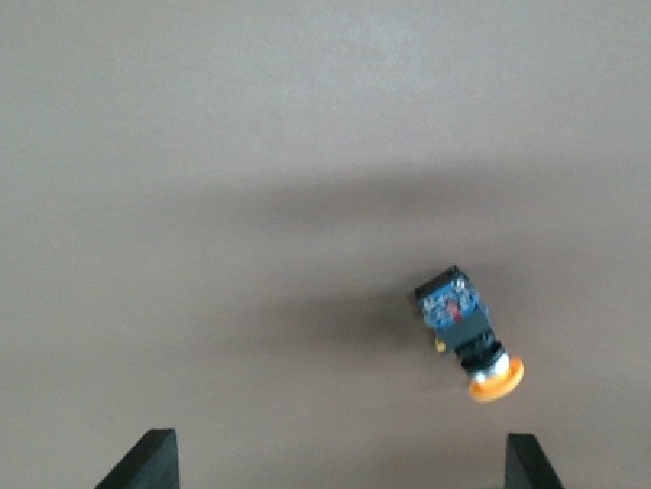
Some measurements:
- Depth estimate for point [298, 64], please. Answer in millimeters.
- 342 mm
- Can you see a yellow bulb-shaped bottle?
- No
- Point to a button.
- [467, 332]
